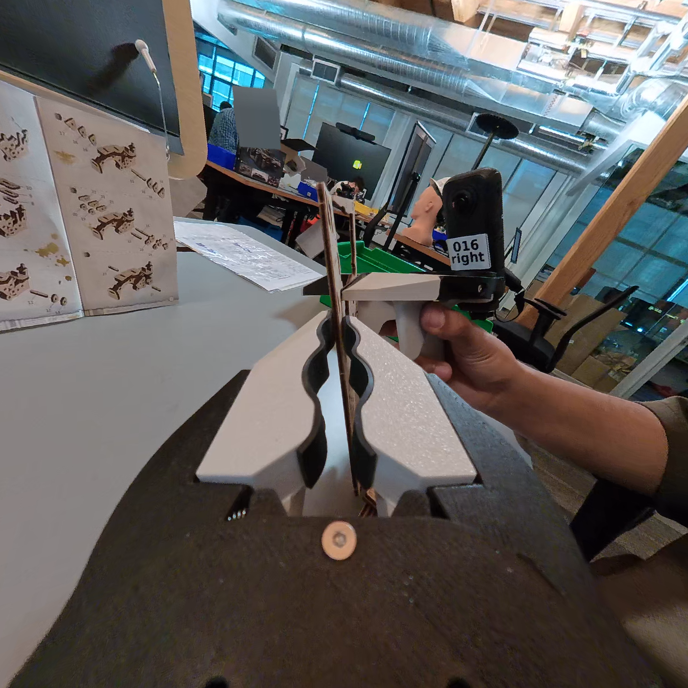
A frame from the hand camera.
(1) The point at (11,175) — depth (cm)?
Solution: 20.5 cm.
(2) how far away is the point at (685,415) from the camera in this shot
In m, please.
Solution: 0.303 m.
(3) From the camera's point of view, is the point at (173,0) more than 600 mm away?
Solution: No.
